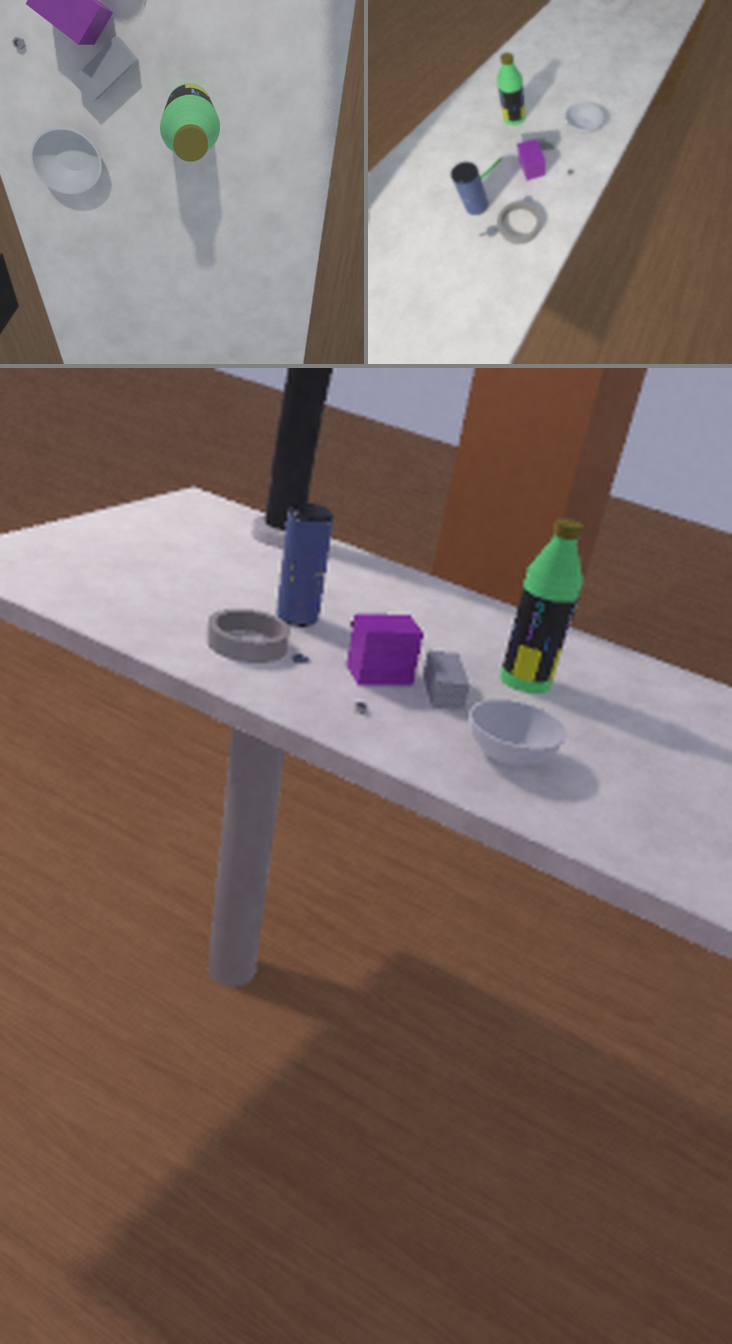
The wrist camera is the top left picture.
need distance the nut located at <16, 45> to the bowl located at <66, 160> 16.6 centimeters
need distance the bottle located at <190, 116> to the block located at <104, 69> 17.0 centimeters
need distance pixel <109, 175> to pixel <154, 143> 8.9 centimeters
